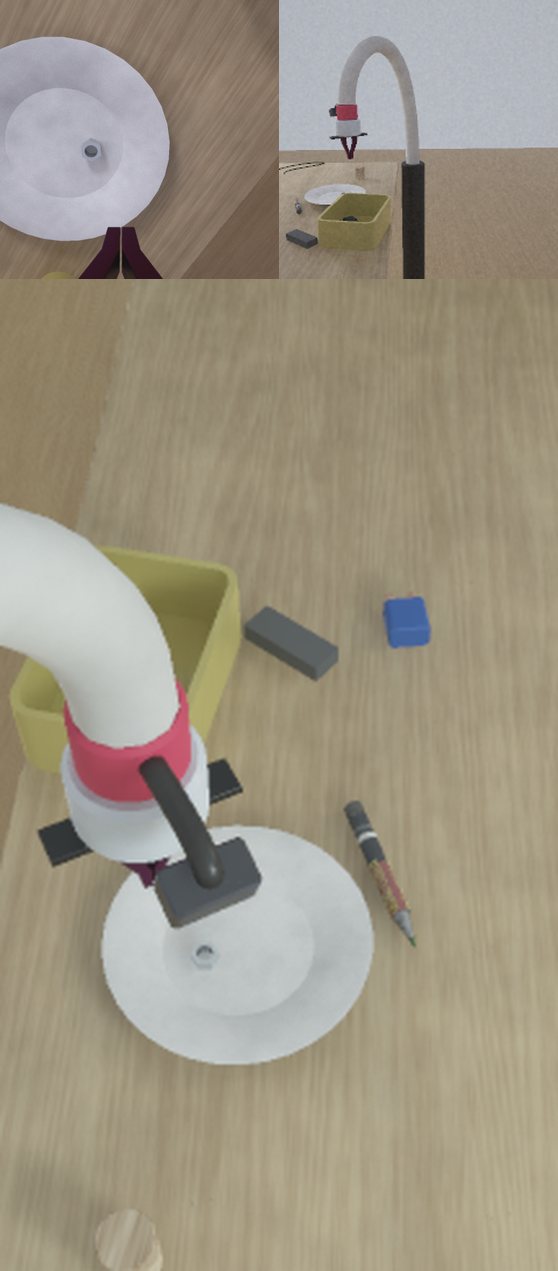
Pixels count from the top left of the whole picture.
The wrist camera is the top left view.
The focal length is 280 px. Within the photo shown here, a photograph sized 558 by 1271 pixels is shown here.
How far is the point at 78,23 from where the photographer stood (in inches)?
8.39

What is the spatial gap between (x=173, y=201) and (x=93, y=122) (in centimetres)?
10.8

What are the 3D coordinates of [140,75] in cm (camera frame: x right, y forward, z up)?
(0.1, 21.4, 4.8)

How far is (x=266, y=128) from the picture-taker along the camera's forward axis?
0.825 ft

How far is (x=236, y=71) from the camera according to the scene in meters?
0.233

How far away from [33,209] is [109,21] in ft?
0.569

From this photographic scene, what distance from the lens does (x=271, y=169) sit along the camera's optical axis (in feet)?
4.171

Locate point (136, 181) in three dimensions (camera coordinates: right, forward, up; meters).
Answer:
(-0.002, 0.247, -0.037)

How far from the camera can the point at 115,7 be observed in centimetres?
21.1

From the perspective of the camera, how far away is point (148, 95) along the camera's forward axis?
21.9 centimetres

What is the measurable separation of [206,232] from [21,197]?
181 mm

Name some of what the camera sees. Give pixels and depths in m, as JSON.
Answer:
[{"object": "nut", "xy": [89, 155], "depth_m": 0.239}, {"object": "plate", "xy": [44, 133], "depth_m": 0.235}]

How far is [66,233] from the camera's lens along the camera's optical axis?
0.257m

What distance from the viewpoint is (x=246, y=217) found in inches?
52.99

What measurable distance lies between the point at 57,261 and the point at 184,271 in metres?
0.132
